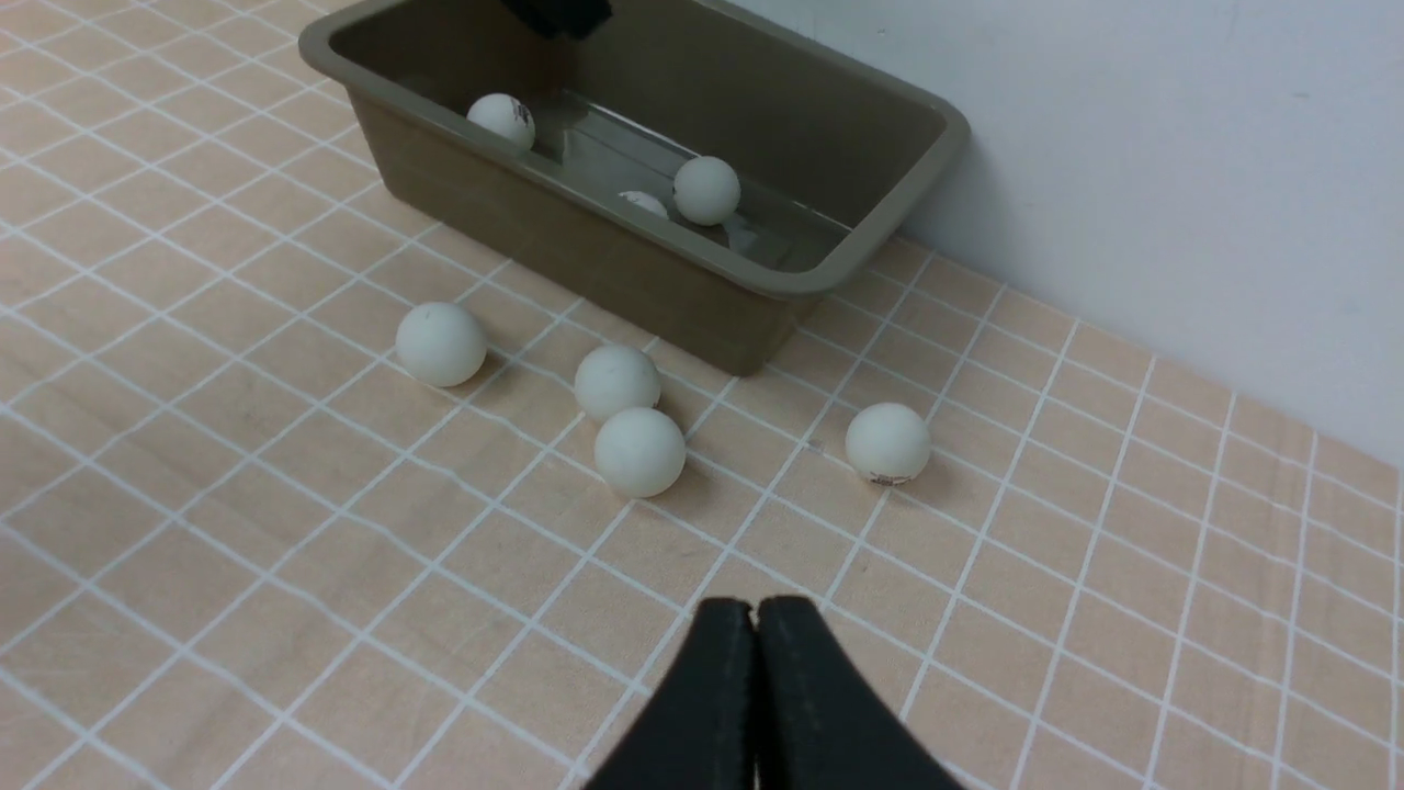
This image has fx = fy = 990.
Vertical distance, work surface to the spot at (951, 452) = 0 mm
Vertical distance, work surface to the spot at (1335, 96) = 169 mm
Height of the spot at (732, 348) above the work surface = 26 mm
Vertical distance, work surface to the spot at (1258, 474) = 0 mm
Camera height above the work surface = 349 mm
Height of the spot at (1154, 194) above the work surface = 86 mm
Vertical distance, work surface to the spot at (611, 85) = 20 mm
